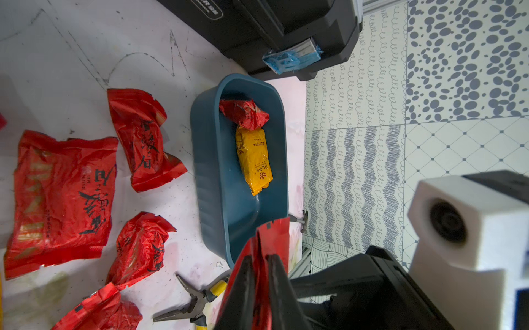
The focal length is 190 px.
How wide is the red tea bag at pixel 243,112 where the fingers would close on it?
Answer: 1.5 inches
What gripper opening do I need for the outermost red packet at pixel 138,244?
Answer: 1.8 inches
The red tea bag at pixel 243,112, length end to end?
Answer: 2.8 inches
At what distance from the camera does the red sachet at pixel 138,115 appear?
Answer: 6.7 inches
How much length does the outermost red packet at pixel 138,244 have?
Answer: 2.8 inches
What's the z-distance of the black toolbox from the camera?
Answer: 8.8 inches
